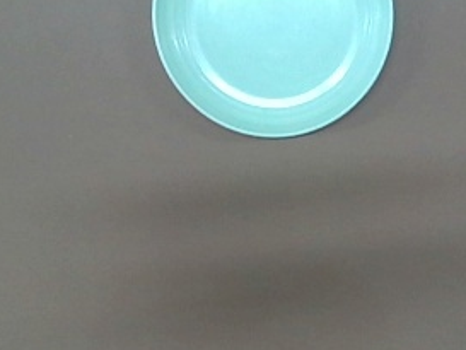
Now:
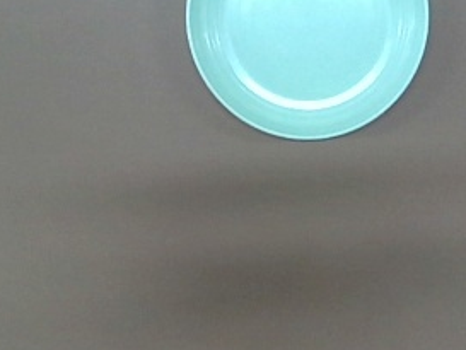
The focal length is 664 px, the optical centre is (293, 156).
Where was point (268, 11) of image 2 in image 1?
[234, 11]
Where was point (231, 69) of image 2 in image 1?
[200, 70]
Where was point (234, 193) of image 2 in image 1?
[211, 194]
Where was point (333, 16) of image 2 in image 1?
[299, 13]
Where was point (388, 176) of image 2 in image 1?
[363, 170]
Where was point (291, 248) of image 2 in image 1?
[270, 246]
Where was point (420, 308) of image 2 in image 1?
[403, 300]
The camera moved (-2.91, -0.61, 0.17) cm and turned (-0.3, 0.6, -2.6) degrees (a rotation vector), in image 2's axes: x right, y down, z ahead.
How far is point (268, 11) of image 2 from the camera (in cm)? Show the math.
In image 1: (234, 11)
Lens distortion: small
Without the rotation = (234, 11) rotated by (0.3, -0.6, 2.6) degrees = (234, 5)
Shift in x = 234 - 268 = -34 px
Pixels from centre = 234 - 293 = -59 px
Depth = (focal length * move right - pixels from centre * move ahead) / shift = (664 * (-2.91) - (-59) * 0.17) / (-34) = (-1932.24 - (-10.03)) / (-34) = -1922.21 / (-34) = 56.5 cm
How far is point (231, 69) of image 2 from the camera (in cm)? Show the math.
In image 1: (200, 70)
Lens distortion: small
Without the rotation = (200, 70) rotated by (0.3, -0.6, 2.6) degrees = (197, 62)
Shift in x = 197 - 231 = -34 px
Pixels from centre = 197 - 293 = -96 px
Depth = (focal length * move right - pixels from centre * move ahead) / shift = (664 * (-2.91) - (-96) * 0.17) / (-34) = (-1932.24 - (-16.32)) / (-34) = -1915.92 / (-34) = 56.4 cm
